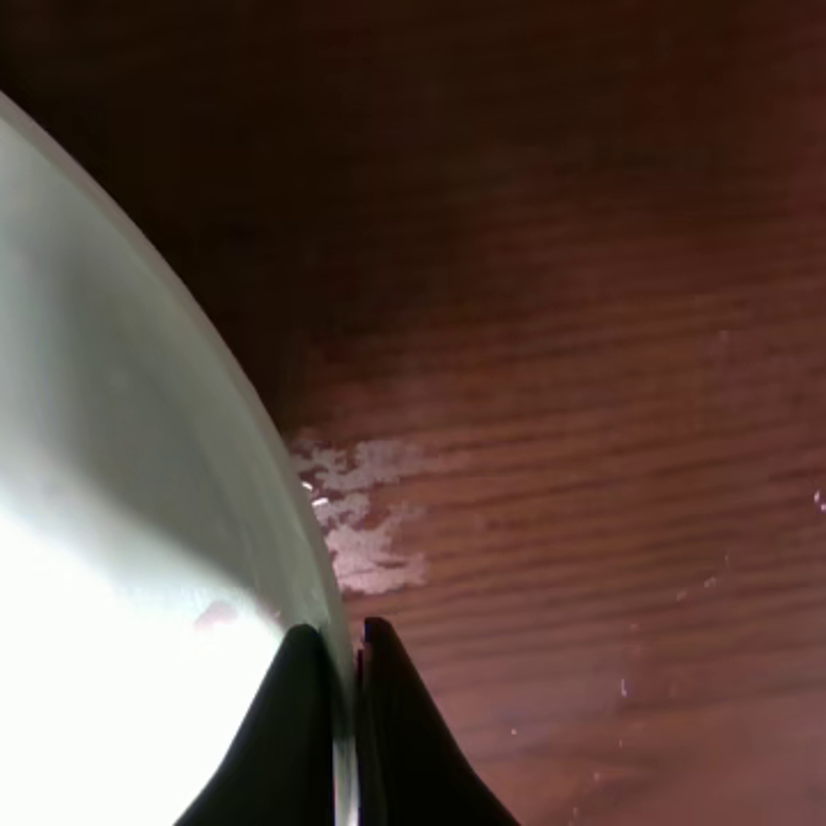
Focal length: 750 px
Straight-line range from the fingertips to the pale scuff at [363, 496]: 4.5 cm.
